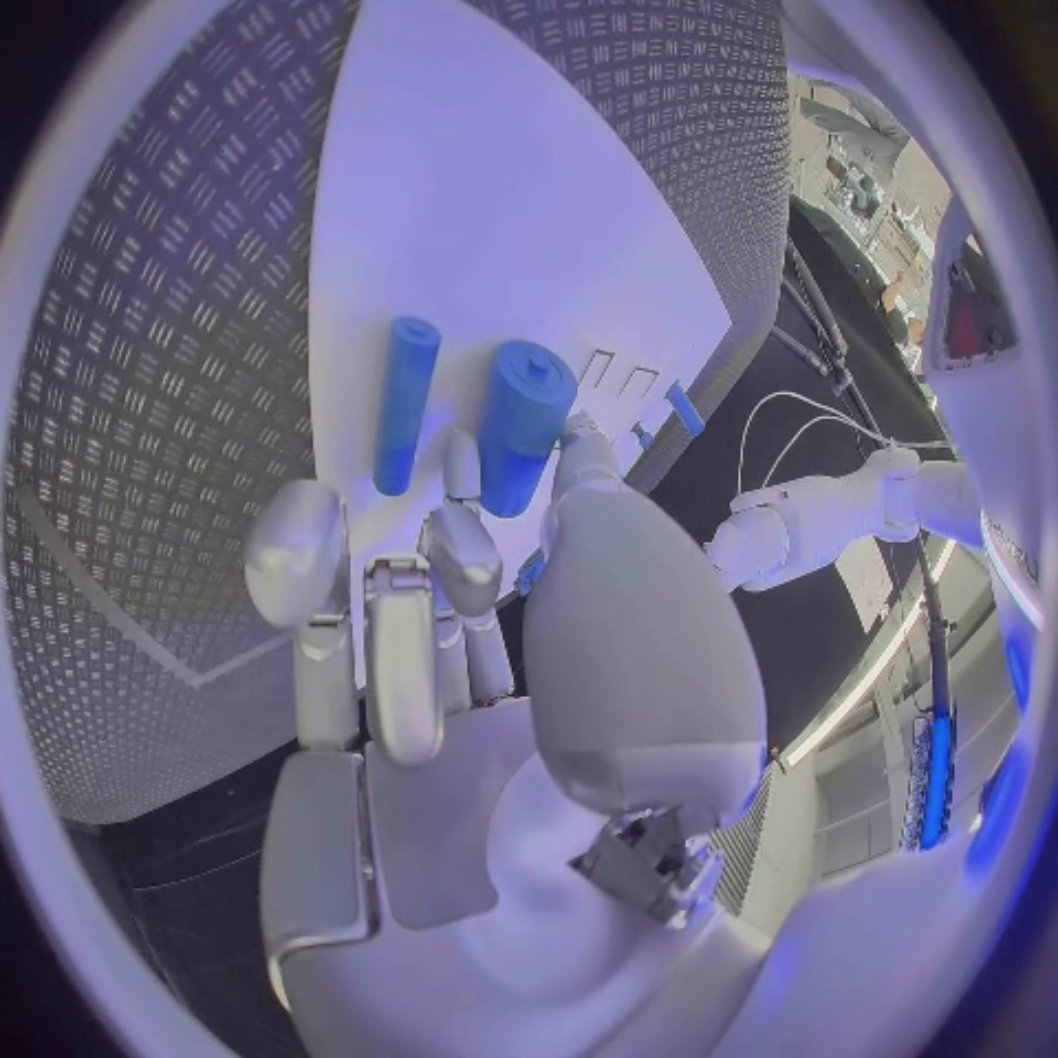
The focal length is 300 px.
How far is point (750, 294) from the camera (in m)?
0.241
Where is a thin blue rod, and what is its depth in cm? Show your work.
Position in the image: (404, 402)
Endpoints: (390, 495), (417, 321)
Size in pixels = sqrt((417 - 390)^2 + (495 - 321)^2) = 176 px
Actual size ≈ 4.7 cm
Distance from the camera = focal length * actual size / size in pixels = 300 * 4.7 / 176 = 8.0 cm
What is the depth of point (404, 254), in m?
0.061
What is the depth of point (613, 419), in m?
0.184
